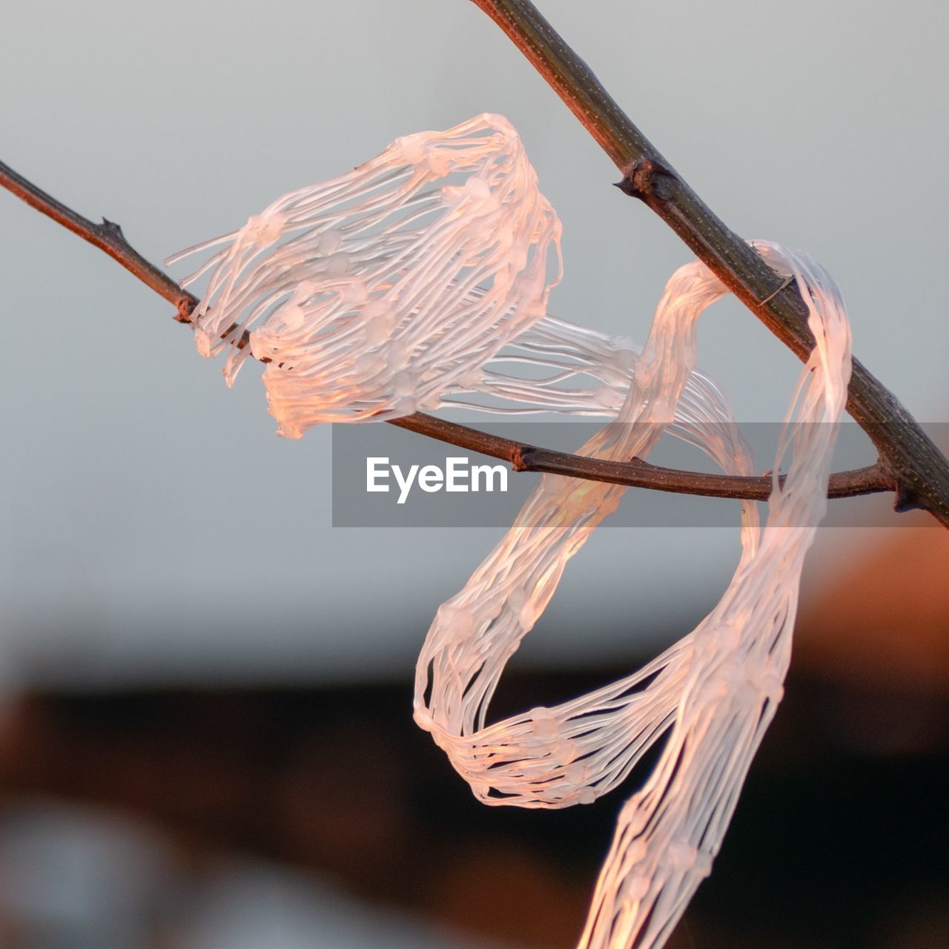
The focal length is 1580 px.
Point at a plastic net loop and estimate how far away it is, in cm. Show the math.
Pixel: (385, 276)
Endpoints: (203, 353), (542, 196)
Apparent size = √((542 − 203)² + (353 − 196)²) = 374 px
Actual size ≈ 6.5 cm
Distance from the camera = focal length × actual size ÷ apparent size = 1580 × 6.5 ÷ 374 = 27.5 cm
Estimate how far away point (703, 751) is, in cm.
25.1
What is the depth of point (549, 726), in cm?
30.0
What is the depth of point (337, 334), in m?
0.27
